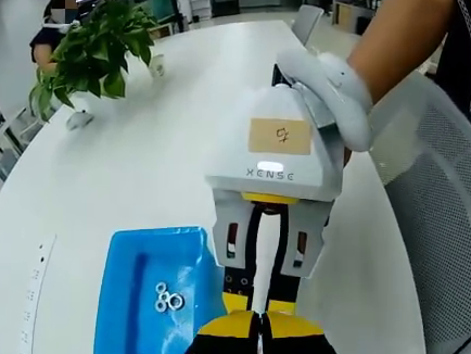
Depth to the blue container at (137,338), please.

20.9 centimeters

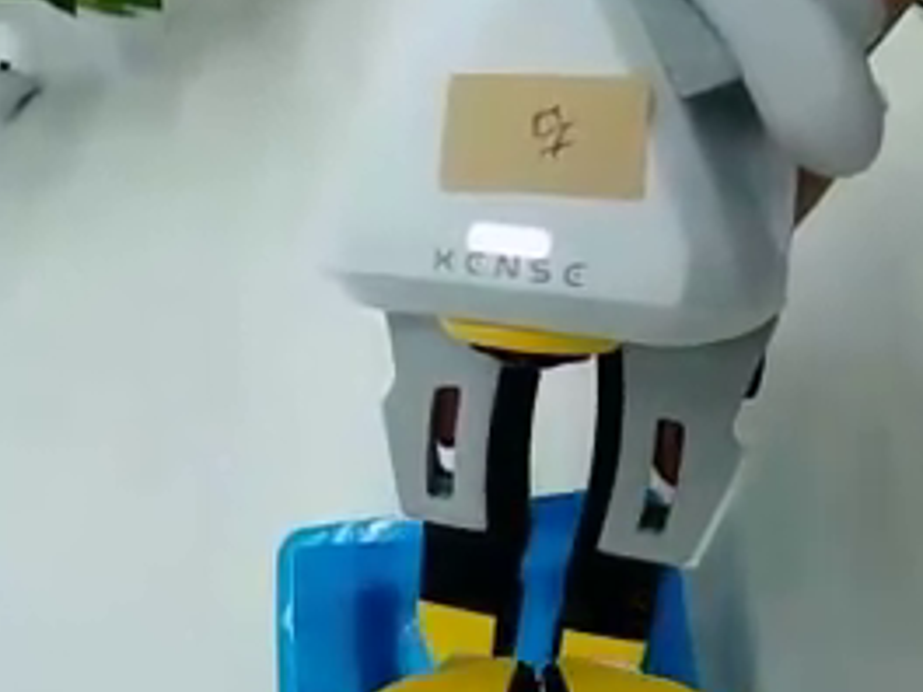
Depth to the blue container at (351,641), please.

23.7 centimeters

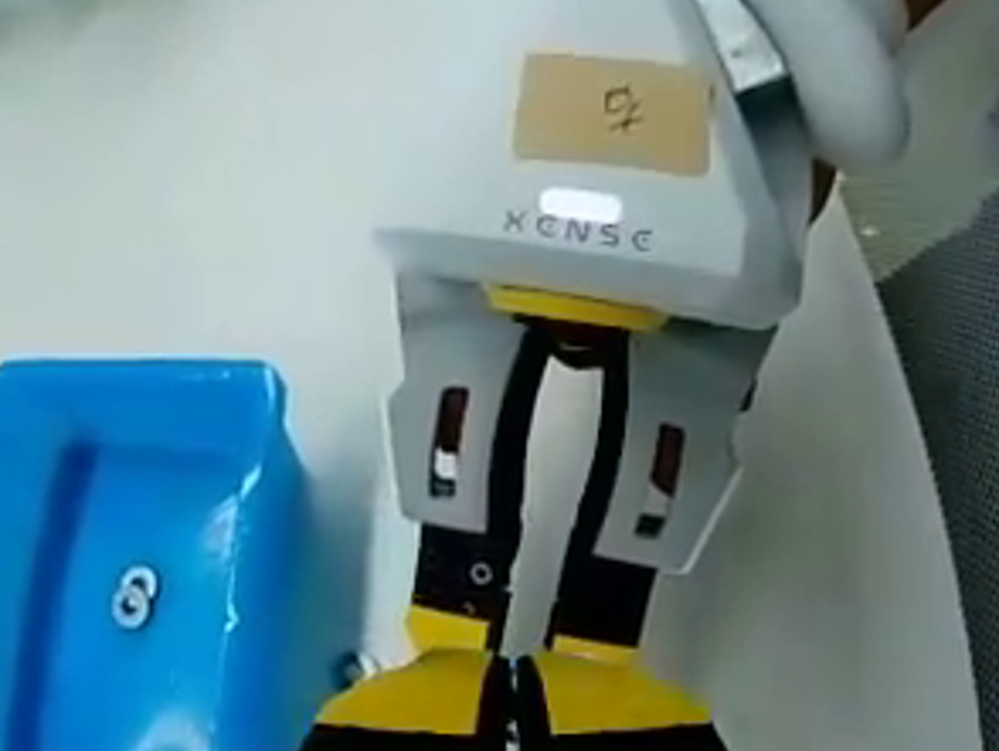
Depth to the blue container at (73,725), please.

18.8 centimeters

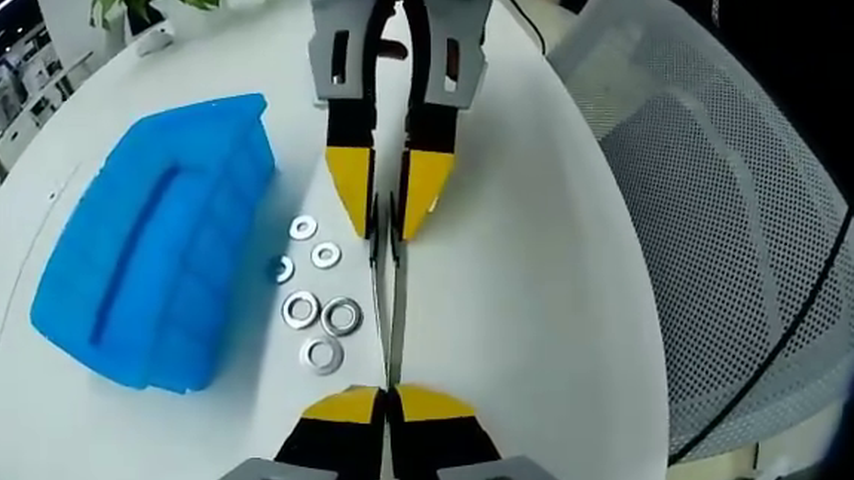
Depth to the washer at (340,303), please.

14.6 centimeters

